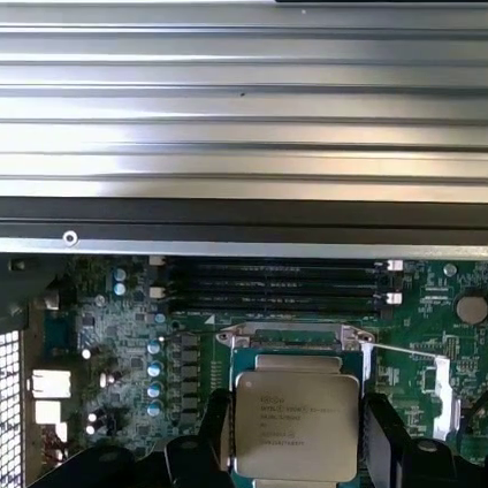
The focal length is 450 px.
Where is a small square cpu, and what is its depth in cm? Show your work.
Pixel: (296, 408)
Opposite edges: (235, 421), (359, 425)
Apparent size = √((359 − 235)² + (425 − 421)²) = 124 px
True size ≈ 3.9 cm
Distance from the camera = focal length × true size ÷ apparent size = 450 × 3.9 ÷ 124 = 14.2 cm
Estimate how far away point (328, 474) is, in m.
0.143
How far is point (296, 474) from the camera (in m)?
0.144
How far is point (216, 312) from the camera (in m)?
0.296
